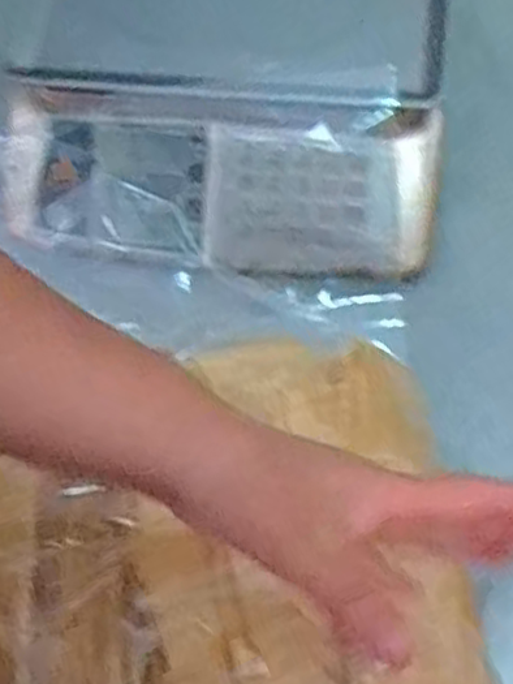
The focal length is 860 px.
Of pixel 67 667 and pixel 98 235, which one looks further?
pixel 98 235

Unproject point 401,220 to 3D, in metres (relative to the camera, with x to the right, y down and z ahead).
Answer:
(0.112, -0.093, 0.646)

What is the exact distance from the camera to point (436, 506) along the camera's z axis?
1.109 feet

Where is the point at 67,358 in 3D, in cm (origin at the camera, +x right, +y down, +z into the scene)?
(-7.0, 0.6, 32.5)

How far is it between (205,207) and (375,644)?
34.6 cm

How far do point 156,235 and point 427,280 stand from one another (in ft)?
0.71

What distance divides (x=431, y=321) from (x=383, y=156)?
136 millimetres

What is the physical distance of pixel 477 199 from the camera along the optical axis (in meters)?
0.68

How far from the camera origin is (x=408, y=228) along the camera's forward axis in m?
0.65

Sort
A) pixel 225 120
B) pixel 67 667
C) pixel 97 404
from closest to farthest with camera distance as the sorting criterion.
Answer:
pixel 97 404, pixel 67 667, pixel 225 120

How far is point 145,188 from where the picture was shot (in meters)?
0.66

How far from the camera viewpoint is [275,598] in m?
0.49

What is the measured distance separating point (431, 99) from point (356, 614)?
362 millimetres

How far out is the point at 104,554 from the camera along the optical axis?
18.72 inches

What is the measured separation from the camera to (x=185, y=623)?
476 millimetres

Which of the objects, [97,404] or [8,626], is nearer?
[97,404]

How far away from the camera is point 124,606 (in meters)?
0.47

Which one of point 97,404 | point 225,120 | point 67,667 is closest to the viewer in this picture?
point 97,404

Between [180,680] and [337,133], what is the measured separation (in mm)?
383

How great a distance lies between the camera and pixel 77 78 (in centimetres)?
65.8

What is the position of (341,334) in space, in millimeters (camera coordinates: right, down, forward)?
(67, -7, 666)

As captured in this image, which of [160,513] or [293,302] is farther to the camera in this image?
[293,302]

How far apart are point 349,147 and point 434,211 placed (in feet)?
0.30
